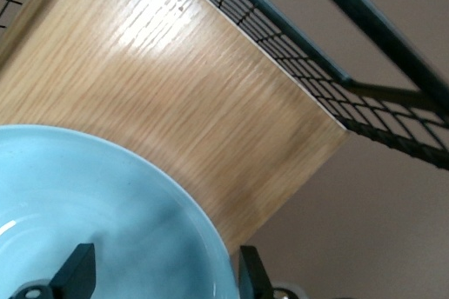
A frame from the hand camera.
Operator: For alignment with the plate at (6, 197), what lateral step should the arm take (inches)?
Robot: That's 3.0 in to the left.
